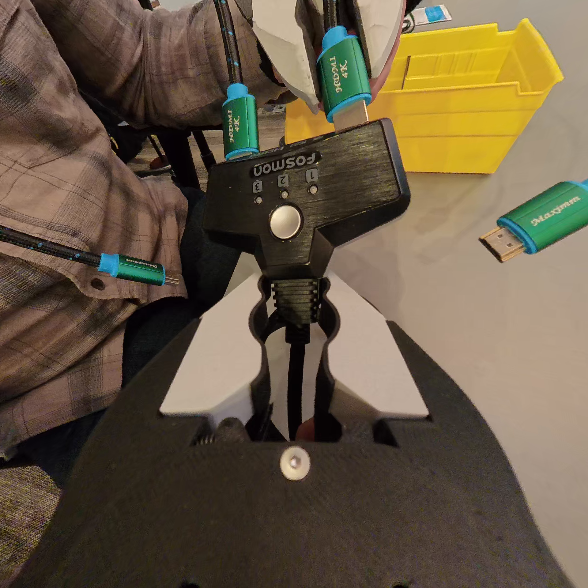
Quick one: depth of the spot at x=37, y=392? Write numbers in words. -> Twenty-four centimetres
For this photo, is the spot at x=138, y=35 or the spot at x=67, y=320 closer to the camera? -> The spot at x=67, y=320
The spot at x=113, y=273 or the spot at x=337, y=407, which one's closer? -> The spot at x=337, y=407
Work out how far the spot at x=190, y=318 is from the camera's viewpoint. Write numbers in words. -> Thirty-two centimetres
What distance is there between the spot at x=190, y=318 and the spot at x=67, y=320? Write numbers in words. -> Twelve centimetres
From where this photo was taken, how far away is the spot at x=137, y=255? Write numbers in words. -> Twenty-seven centimetres
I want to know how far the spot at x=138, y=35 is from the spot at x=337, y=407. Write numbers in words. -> Forty-two centimetres
